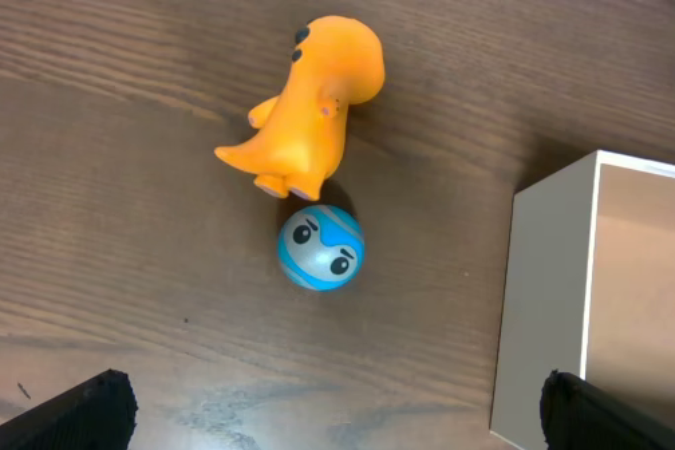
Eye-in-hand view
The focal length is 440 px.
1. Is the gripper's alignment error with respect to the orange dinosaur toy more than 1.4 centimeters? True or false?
True.
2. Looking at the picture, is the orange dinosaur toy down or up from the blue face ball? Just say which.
up
